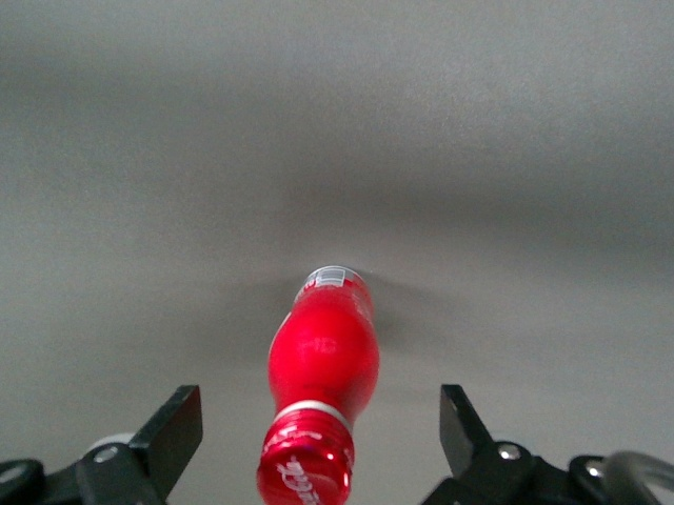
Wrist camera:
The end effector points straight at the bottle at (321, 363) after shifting 2 mm to the right and 13 mm up.
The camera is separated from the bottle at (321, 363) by 149 mm.
